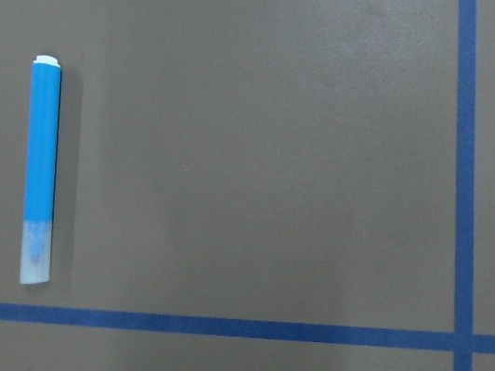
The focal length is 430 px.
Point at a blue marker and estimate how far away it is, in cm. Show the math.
Location: (44, 105)
Opposite edges: (34, 283), (47, 56)
Apparent size = sqrt((47 - 34)**2 + (283 - 56)**2) = 227 px
Physical size ~ 13.4 cm
Depth = focal length * physical size / apparent size = 430 * 13.4 / 227 = 25.4 cm
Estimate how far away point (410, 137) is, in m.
0.249
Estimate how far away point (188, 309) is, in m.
0.250
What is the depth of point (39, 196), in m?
0.251
